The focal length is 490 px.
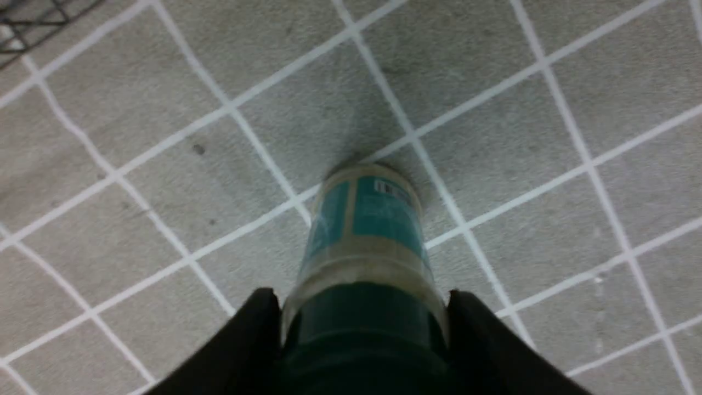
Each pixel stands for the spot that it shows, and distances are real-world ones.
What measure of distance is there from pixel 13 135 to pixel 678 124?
8.85 inches

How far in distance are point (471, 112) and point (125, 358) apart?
165mm

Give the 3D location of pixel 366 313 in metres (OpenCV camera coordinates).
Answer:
(0.002, 0.019, 0.084)

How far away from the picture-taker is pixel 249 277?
188mm

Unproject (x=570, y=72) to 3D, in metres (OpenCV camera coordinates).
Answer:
(0.071, -0.043, 0.162)

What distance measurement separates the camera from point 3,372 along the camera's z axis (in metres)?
0.203

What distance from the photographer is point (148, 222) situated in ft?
0.589

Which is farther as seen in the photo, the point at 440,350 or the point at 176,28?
the point at 176,28

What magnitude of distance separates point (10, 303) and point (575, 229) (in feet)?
0.706

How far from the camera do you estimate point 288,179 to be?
0.571 feet

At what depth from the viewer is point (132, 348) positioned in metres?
0.199

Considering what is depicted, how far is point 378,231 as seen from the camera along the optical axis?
11.3 centimetres

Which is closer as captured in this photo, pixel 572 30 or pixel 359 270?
pixel 359 270

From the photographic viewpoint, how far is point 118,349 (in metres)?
0.199

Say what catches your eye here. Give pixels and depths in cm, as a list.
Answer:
- shaker (365,230): 11.4 cm

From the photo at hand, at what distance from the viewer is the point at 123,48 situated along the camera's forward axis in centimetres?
15.9

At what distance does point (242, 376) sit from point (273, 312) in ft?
0.072

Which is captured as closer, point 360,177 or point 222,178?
point 360,177
